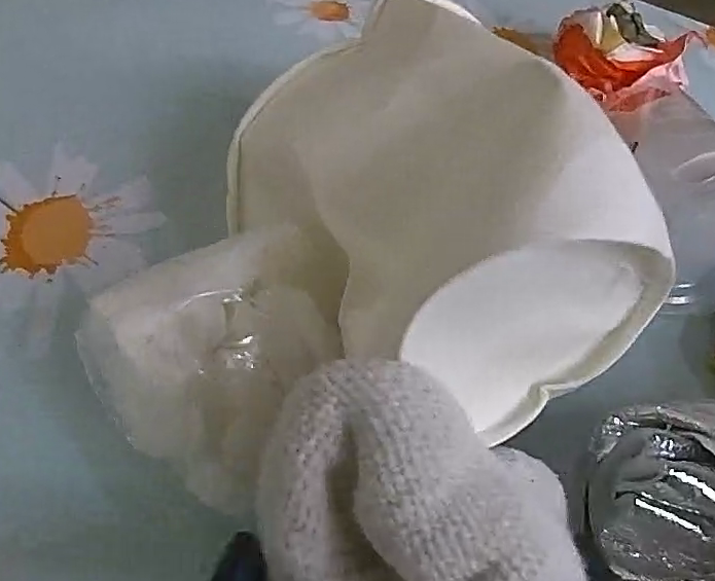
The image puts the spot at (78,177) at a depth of 17.4cm.
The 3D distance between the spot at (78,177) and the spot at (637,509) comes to 17.0cm.
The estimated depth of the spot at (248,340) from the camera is 11.5cm.
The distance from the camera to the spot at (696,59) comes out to 27.6cm.
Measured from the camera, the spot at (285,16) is 22.3cm away.
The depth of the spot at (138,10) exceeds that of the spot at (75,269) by 5.4cm.
